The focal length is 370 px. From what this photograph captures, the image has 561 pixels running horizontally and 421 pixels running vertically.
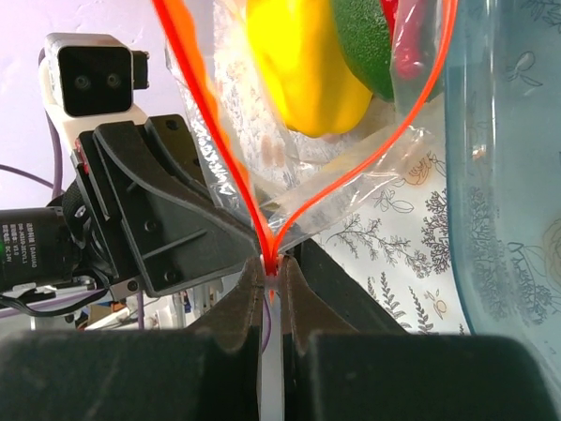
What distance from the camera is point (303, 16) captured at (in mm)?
197

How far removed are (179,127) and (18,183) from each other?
0.570 m

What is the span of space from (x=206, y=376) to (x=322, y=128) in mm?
230

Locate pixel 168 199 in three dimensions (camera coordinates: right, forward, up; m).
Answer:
(-0.053, 0.175, 0.005)

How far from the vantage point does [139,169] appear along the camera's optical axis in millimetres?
182

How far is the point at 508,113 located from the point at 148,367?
0.193m

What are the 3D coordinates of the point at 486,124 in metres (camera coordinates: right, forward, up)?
(0.103, 0.184, 0.043)

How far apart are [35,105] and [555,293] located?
2.317 feet

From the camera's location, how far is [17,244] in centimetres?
22.8

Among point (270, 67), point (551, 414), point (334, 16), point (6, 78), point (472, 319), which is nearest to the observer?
point (551, 414)

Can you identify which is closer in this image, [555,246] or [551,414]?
[551,414]

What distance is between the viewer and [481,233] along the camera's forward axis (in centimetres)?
19.3

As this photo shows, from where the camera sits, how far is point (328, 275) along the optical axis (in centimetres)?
35.8

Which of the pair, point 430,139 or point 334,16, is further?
point 430,139

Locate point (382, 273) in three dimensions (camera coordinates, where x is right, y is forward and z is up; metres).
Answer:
(0.076, 0.276, -0.047)

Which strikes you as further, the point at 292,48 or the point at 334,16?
the point at 292,48

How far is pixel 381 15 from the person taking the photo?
0.151 m

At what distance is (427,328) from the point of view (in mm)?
238

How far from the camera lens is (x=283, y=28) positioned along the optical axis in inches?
8.21

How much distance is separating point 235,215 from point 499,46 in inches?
5.75

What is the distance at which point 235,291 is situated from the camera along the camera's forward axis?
10.6 centimetres

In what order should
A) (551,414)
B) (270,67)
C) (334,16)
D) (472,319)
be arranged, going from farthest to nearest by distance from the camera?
(270,67), (472,319), (334,16), (551,414)

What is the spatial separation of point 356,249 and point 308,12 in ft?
0.598
